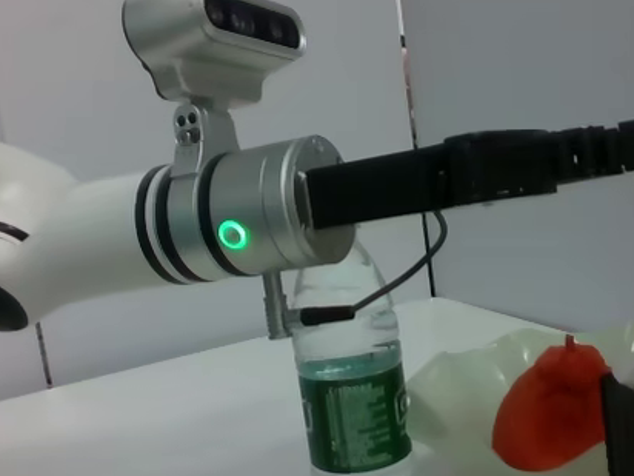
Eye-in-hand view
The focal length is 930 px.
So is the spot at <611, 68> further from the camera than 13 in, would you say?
yes

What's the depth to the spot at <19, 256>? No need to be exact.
18 in

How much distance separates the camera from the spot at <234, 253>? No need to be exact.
16 in

